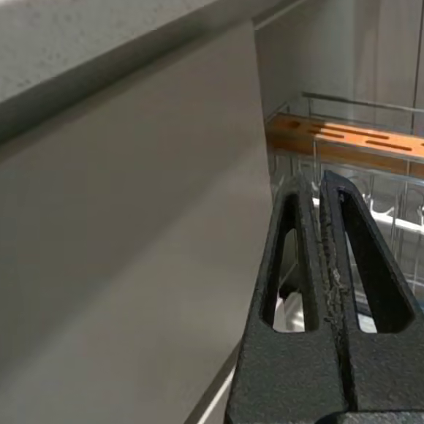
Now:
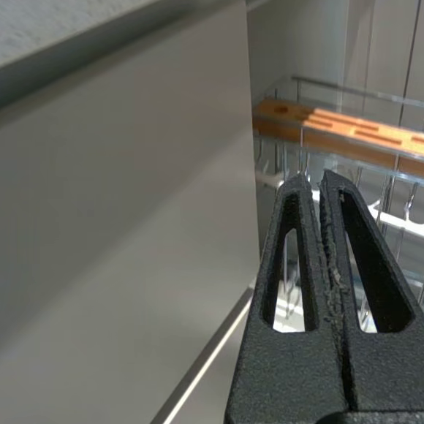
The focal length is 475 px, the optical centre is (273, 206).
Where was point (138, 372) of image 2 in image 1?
[166, 379]
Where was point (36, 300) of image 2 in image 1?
[69, 305]
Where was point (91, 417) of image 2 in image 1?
[123, 421]
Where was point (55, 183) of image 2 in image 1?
[84, 195]
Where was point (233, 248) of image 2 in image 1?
[252, 258]
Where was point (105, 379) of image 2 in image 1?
[135, 385]
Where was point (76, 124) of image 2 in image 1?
[101, 140]
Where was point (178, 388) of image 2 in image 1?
[204, 397]
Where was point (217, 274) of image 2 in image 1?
[238, 283]
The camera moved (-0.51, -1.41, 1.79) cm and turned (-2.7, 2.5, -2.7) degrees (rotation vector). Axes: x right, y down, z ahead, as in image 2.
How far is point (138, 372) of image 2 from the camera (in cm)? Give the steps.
In image 1: (166, 379)
Lens distortion: small
Without the rotation = (166, 379) rotated by (2.7, -2.5, 2.7) degrees = (138, 350)
Disparity in y = 350 - 372 = -22 px
Pixels from centre = 350 - 206 = 144 px
Depth = (focal length * move down - pixels from centre * move ahead) / disparity = (475 * (-1.41) - 144 * 1.79) / (-22) = (-669.75 - 257.76) / (-22) = -927.51 / (-22) = 42.2 cm
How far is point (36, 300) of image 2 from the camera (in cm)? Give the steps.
In image 1: (69, 305)
Lens distortion: small
Without the rotation = (69, 305) rotated by (2.7, -2.5, 2.7) degrees = (42, 273)
Disparity in y = 273 - 300 = -27 px
Pixels from centre = 273 - 206 = 67 px
Depth = (focal length * move down - pixels from centre * move ahead) / disparity = (475 * (-1.41) - 67 * 1.79) / (-27) = (-669.75 - 119.93) / (-27) = -789.68 / (-27) = 29.2 cm
